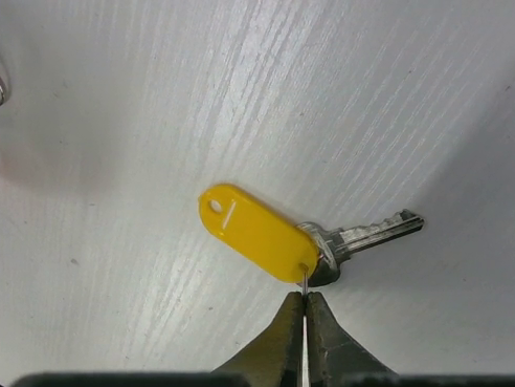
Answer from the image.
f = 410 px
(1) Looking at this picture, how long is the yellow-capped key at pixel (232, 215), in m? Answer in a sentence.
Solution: Lengthwise, the yellow-capped key at pixel (232, 215) comes in at around 0.049 meters.
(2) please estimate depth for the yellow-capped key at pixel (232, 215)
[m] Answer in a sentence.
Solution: The depth at the yellow-capped key at pixel (232, 215) is 0.148 meters.
